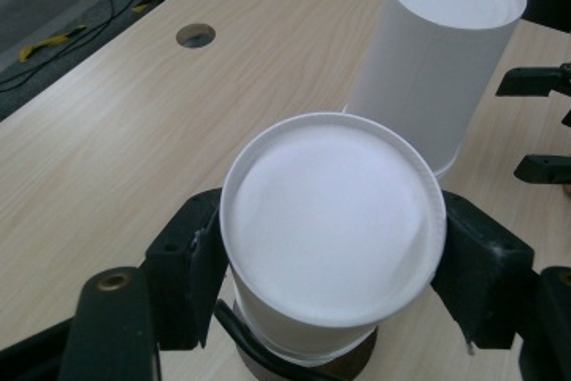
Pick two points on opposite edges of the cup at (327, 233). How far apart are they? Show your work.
Actual span ≈ 5.1 cm
Edges: (252, 140), (392, 313)
Span in pixels = √((392 − 252)² + (313 − 140)²) = 223 px
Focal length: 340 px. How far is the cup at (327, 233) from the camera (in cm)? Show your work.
Depth = focal length × actual span ÷ span in pixels = 340 × 5.1 ÷ 223 = 7.8 cm
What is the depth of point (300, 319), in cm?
7.3
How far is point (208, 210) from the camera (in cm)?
8.5
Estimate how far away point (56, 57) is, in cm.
144.4
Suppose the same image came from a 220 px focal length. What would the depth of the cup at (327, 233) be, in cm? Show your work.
Depth = focal length × actual span ÷ span in pixels = 220 × 5.1 ÷ 223 = 5.0 cm
